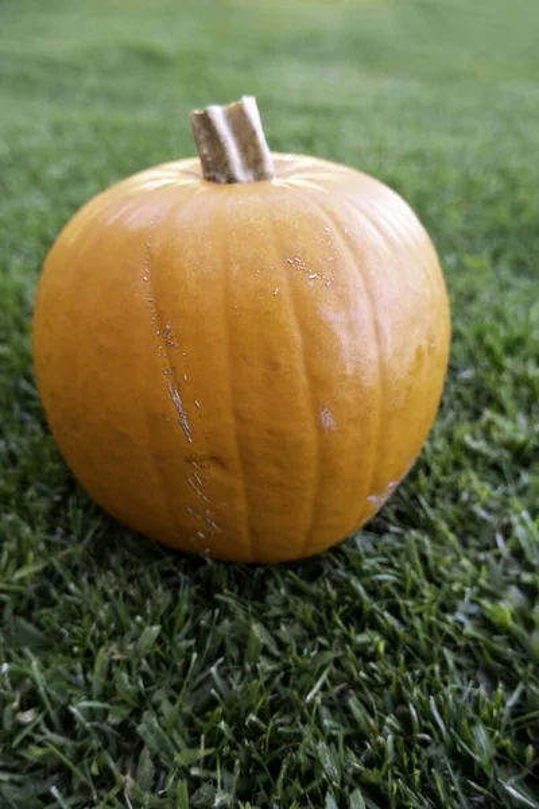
Question: Looking at this photo, what's the depth of the pumpkin stem at [232, 142]?
A: 31 centimetres B: 57 centimetres
Answer: B

Question: Please compute the straight-line distance between the scratch on pumpkin skin at [179, 410] and the pumpkin at [240, 344].
A: 5 centimetres B: 2 centimetres
Answer: A

Question: how far the spot at [190, 382] from the pumpkin stem at [232, 142]
A: 15 centimetres B: 8 centimetres C: 4 centimetres
Answer: A

Question: Range to the pumpkin at [240, 344]?
A: 51 centimetres B: 107 centimetres
Answer: A

Question: Estimate the distance between the camera and the scratch on pumpkin skin at [179, 410].
A: 24 centimetres B: 111 centimetres C: 51 centimetres D: 240 centimetres
Answer: C

